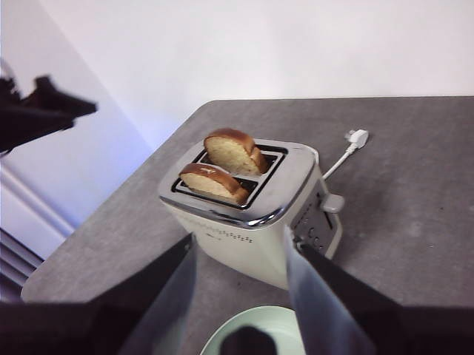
For the bread at pixel x=203, y=177 to get to the mint-green plate at pixel x=275, y=321, it must be dragged across the image to the right.
the on-screen vertical direction for getting the bread at pixel x=203, y=177 to the toaster at pixel x=241, y=236 is down
Sliding the mint-green plate at pixel x=275, y=321 over to the bread at pixel x=203, y=177 would move it in the image in this vertical direction: up.
